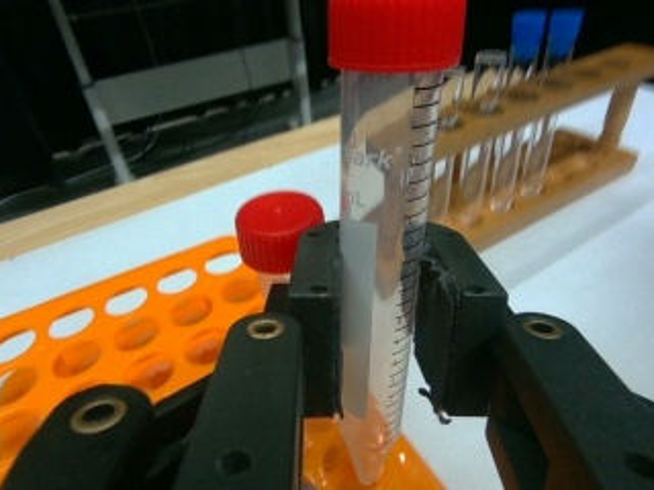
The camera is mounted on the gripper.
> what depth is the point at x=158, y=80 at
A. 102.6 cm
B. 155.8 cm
B
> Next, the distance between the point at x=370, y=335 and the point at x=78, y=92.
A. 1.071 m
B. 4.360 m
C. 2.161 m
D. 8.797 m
C
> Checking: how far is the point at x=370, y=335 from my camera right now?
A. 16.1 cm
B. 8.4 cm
B
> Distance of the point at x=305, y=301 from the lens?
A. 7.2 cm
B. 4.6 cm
A
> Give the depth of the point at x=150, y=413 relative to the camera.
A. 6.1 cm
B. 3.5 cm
A
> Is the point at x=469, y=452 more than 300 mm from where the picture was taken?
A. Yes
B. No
B
